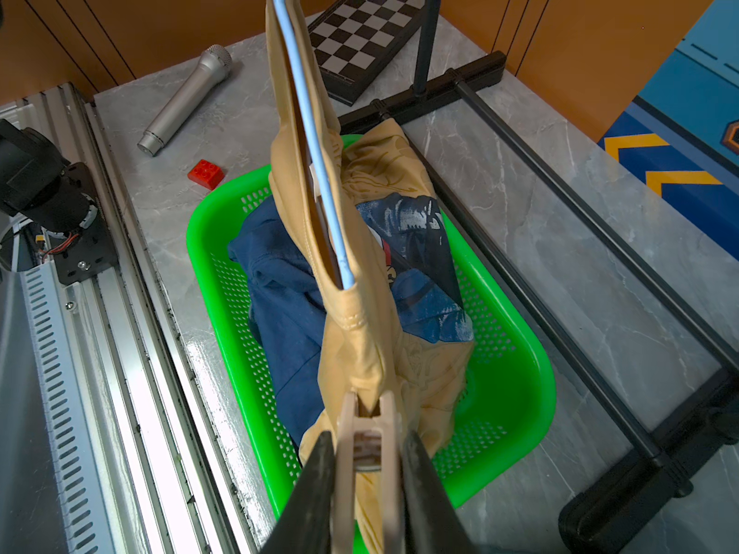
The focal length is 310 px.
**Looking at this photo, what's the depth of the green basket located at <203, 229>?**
approximately 34.7 cm

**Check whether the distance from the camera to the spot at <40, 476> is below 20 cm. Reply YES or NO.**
NO

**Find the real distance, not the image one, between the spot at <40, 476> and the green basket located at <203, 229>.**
approximately 30.2 cm

